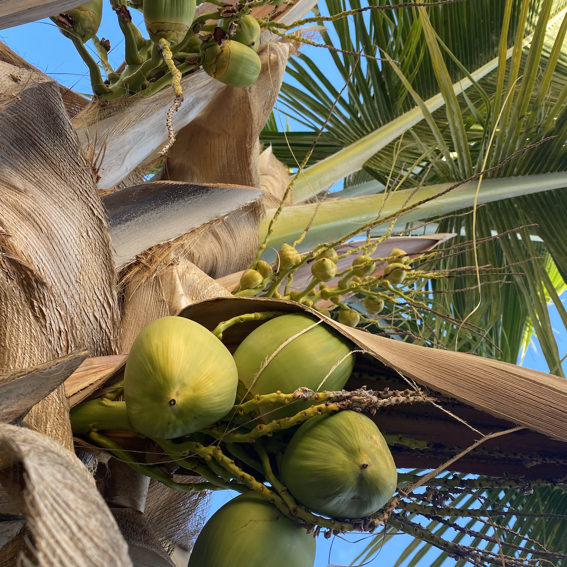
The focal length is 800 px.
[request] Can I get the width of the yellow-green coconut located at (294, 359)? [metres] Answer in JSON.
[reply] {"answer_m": 0.19}
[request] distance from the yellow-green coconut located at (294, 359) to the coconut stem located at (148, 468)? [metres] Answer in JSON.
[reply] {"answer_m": 0.31}
